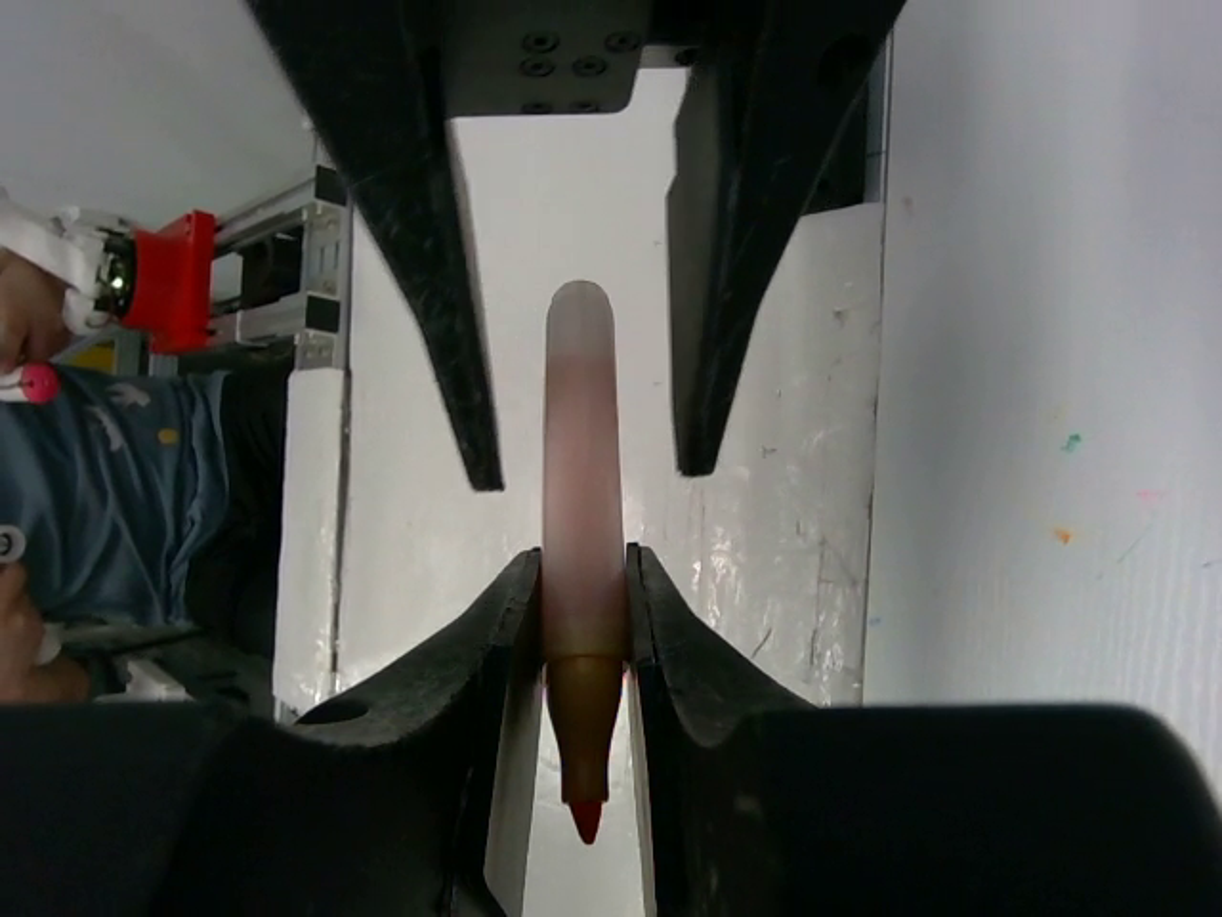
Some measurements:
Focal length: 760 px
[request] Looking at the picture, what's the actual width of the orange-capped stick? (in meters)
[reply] ~0.014 m
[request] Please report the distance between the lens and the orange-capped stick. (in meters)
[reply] ~0.132 m
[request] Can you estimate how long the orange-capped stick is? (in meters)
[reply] ~0.104 m
